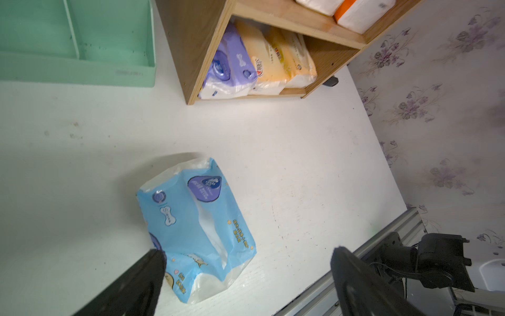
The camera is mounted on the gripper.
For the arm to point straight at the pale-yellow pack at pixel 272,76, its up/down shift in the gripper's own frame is 6.2 centimeters up.
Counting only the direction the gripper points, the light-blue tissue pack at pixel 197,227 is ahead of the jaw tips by 8.6 centimeters.
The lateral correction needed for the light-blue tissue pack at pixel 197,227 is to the left.
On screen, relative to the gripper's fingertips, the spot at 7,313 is lower.
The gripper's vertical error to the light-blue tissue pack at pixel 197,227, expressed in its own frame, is 7.4 centimeters down.
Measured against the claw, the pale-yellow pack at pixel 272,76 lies right.
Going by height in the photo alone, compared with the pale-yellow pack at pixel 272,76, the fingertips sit lower.
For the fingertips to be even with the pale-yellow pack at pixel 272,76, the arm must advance 31.1 centimeters.
